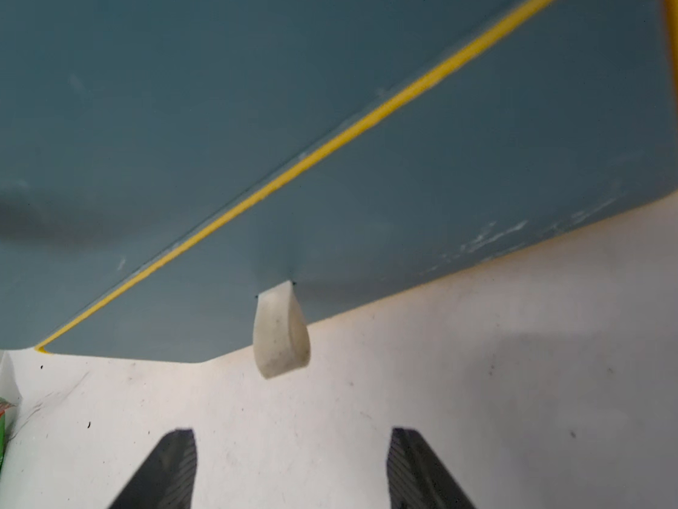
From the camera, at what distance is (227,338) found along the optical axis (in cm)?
15.5

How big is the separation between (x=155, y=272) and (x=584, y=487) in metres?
0.106

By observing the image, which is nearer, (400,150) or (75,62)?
(75,62)

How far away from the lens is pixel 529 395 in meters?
0.108

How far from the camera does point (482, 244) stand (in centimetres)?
10.5

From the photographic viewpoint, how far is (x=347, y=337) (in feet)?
0.482

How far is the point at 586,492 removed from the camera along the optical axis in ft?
0.322

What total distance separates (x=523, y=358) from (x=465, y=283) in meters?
0.023

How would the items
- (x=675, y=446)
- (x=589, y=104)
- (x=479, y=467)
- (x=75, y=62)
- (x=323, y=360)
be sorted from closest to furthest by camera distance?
(x=75, y=62) < (x=589, y=104) < (x=675, y=446) < (x=479, y=467) < (x=323, y=360)

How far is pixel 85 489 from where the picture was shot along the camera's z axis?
0.248 metres

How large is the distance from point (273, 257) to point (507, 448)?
0.237ft

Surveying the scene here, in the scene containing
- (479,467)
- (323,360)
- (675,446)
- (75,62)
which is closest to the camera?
(75,62)

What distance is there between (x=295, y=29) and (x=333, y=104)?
1.2 cm

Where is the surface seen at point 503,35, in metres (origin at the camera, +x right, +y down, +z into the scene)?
(0.019, -0.024, 0.049)

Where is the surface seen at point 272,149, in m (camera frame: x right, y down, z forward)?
(-0.010, -0.015, 0.060)

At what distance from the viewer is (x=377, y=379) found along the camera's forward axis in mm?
136

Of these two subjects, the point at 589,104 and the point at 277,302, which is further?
the point at 277,302

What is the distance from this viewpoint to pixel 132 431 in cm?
22.7

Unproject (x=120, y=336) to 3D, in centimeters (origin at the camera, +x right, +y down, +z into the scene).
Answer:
(-7.5, 2.6, 13.4)

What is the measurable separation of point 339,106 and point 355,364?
10.3 centimetres

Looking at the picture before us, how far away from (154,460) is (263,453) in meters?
0.088

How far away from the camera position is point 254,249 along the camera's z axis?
0.090 metres
